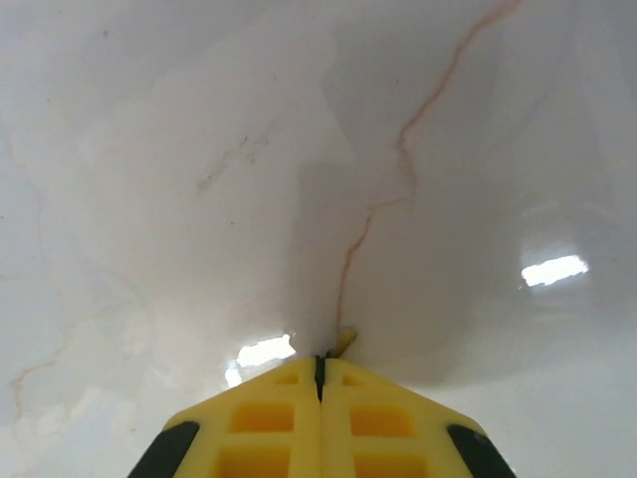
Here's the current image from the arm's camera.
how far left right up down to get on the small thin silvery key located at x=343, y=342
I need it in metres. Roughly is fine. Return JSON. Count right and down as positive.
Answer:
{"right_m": 0.01, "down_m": -0.01}
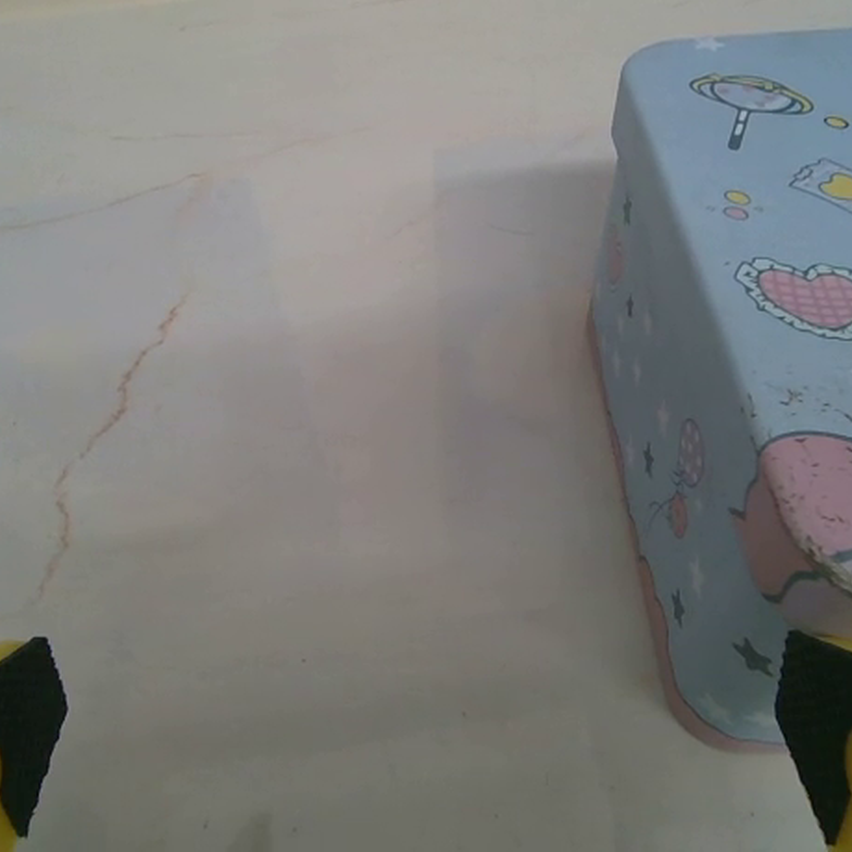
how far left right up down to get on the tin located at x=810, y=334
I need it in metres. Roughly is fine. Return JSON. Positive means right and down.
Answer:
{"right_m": 0.06, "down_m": -0.04}
